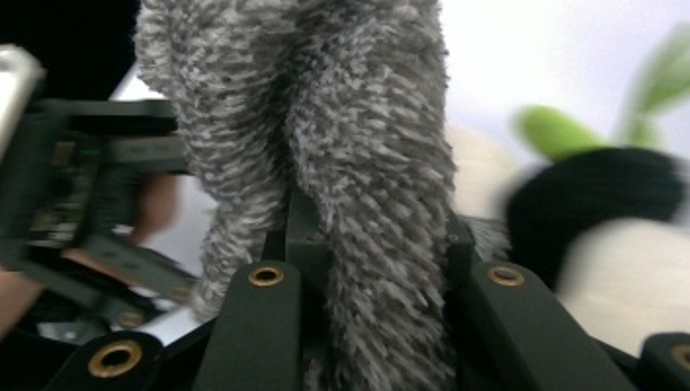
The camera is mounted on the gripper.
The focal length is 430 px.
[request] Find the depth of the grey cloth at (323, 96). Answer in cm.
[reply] roughly 8.0 cm
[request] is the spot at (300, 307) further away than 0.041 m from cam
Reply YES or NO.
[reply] YES
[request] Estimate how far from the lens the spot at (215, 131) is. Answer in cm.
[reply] roughly 8.5 cm
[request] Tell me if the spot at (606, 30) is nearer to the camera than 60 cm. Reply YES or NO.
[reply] YES
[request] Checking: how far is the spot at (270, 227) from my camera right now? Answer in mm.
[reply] roughly 101 mm
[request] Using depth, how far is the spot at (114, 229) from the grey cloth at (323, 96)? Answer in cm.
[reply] roughly 14.1 cm
